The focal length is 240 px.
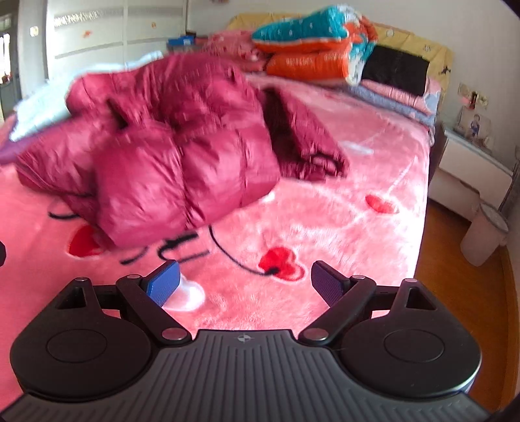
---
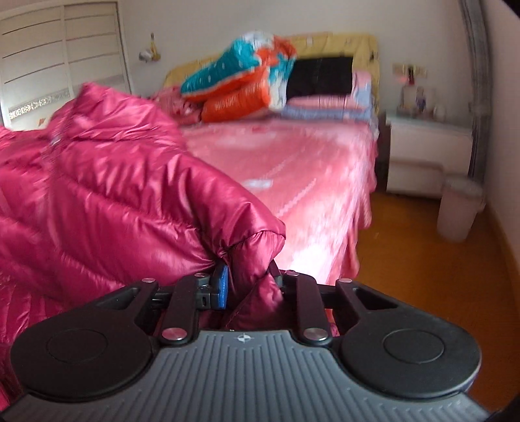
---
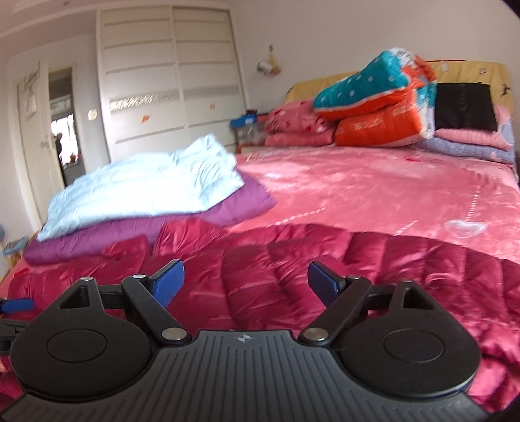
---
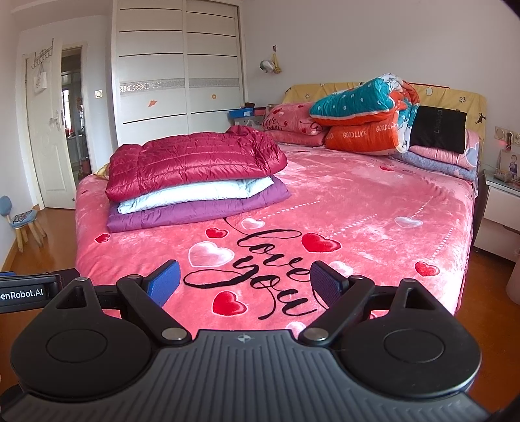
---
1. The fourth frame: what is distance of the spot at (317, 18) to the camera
Around 70.1 inches.
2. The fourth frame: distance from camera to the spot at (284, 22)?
Depth: 82.4 inches.
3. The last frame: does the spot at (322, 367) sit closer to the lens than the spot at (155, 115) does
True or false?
true
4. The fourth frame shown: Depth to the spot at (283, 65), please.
Around 92.5 inches.
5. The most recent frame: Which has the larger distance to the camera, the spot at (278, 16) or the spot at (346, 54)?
The spot at (278, 16) sits farther back.
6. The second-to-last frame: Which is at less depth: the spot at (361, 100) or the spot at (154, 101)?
The spot at (361, 100) sits closer.
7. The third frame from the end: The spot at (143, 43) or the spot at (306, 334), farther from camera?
the spot at (143, 43)
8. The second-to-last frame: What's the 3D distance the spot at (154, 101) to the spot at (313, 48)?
Around 58.9 inches.
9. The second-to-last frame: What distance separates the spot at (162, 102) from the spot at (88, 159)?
Around 38.9 inches.
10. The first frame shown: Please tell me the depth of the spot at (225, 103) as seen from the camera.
The depth is 11.7 inches.
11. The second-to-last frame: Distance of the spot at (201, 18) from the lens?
Close to 78.3 inches.
